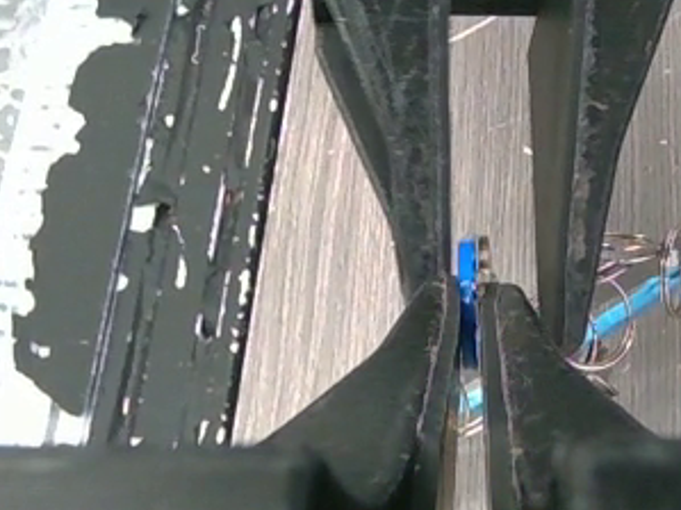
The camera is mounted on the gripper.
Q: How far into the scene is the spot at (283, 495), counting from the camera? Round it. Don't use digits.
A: four centimetres
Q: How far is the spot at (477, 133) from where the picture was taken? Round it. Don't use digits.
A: thirty-nine centimetres
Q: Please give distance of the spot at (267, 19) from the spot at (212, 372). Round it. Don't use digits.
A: seventeen centimetres
